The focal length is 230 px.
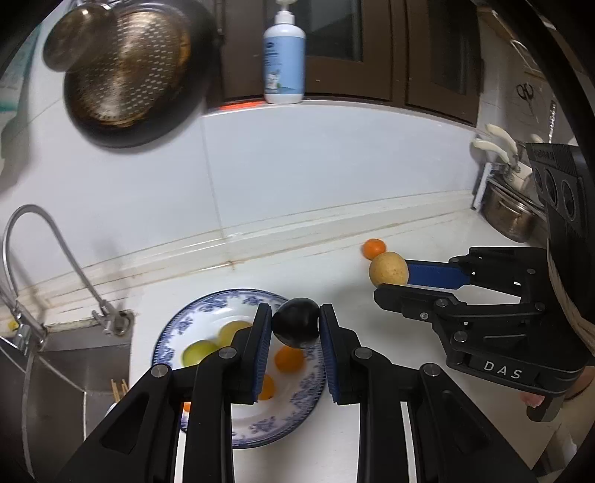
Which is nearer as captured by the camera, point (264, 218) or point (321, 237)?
point (264, 218)

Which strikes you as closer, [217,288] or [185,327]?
[185,327]

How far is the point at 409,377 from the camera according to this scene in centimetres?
6.7

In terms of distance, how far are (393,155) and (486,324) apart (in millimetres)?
393

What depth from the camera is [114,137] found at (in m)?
0.194

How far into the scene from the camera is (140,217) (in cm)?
29.6

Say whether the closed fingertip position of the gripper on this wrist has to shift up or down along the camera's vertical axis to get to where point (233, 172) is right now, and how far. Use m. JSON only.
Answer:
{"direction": "up", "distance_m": 0.151}

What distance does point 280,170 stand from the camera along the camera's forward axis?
13.28 inches

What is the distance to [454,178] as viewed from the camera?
484 mm

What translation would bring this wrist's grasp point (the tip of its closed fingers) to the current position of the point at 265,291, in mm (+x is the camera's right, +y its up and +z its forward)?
(-42, -21, 191)

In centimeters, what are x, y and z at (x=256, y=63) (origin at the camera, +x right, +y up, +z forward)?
(-6.2, 30.0, 26.9)

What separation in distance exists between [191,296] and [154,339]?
9.3 cm

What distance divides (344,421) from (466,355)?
17.9cm

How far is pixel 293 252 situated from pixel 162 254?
0.764ft

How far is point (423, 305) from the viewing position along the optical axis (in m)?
0.115

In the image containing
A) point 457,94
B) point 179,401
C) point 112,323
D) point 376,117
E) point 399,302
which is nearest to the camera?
point 179,401

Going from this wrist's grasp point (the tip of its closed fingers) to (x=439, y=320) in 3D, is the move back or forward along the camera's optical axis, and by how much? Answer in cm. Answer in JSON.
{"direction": "back", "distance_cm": 3.1}

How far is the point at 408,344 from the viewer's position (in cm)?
25.8

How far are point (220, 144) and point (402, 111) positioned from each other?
13.76 inches

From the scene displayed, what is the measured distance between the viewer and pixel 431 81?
0.357 m

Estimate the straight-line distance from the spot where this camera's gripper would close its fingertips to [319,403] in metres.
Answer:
0.155

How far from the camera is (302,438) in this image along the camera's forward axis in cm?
17.8

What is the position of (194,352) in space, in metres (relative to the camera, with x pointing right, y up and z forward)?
(-0.108, -0.107, 0.210)

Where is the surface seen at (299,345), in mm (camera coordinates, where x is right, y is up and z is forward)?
(2, -51, 119)

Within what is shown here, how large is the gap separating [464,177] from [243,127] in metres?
0.595

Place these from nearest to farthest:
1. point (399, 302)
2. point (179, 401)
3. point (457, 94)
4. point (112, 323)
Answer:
point (179, 401), point (399, 302), point (112, 323), point (457, 94)

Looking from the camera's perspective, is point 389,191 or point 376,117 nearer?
point 376,117
